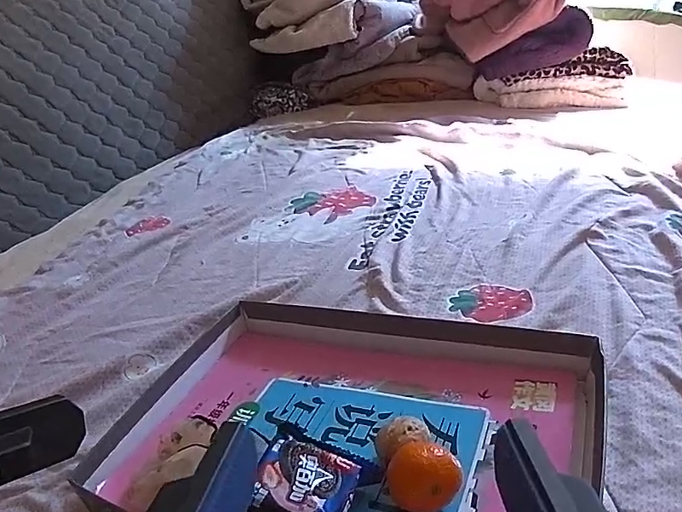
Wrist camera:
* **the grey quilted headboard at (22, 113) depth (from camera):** 0.735 m
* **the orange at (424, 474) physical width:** 0.041 m
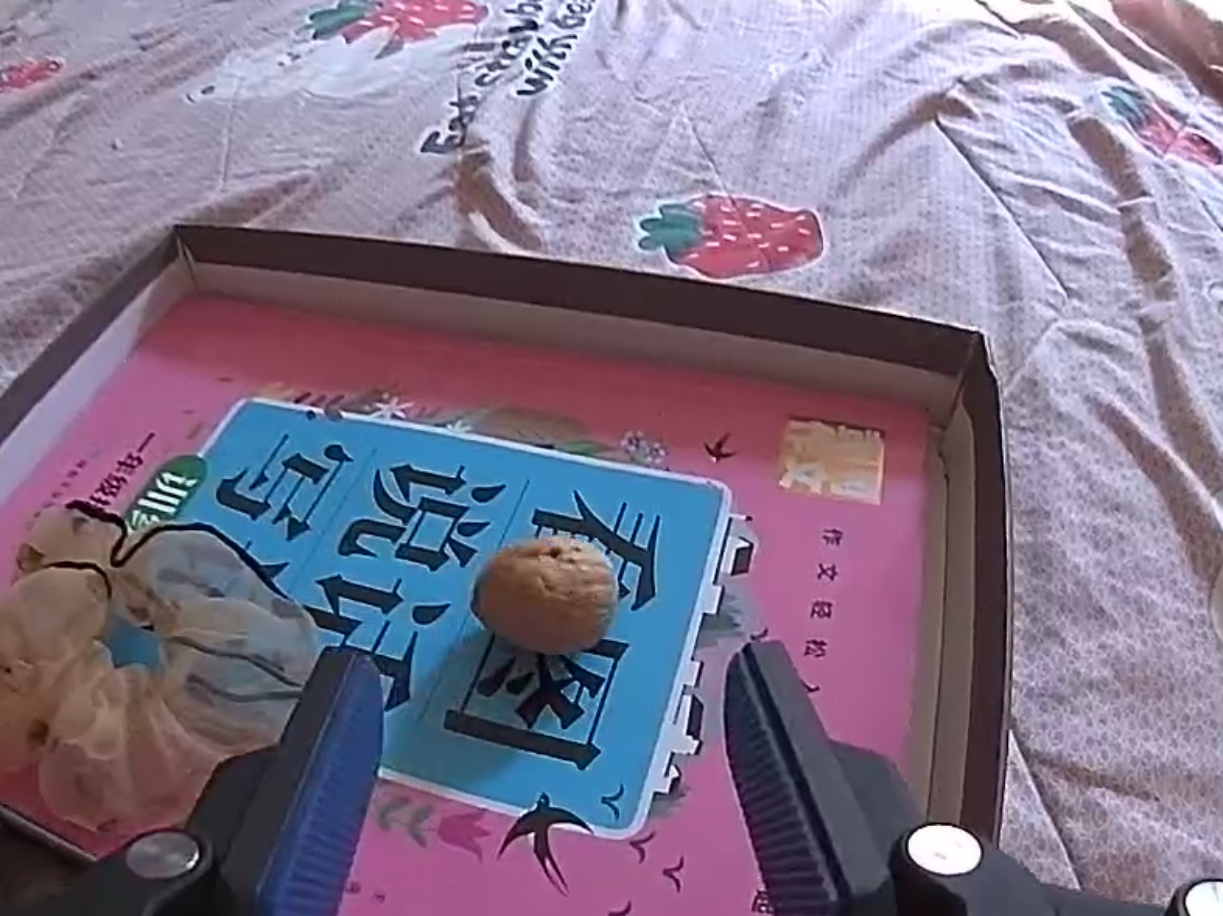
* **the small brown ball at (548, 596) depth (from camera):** 0.225 m
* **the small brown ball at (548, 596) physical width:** 0.035 m
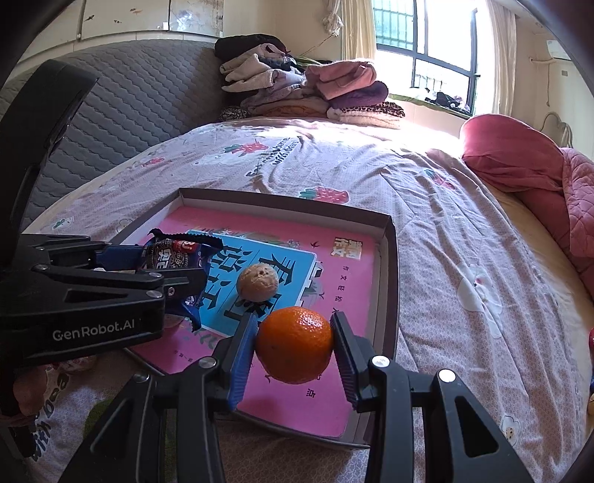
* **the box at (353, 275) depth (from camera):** 0.206 m
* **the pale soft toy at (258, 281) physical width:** 0.033 m
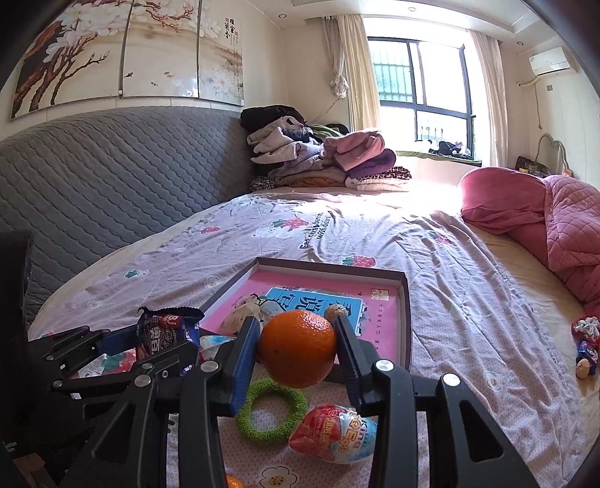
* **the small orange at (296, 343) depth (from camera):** 0.098 m
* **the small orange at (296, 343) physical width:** 0.037 m
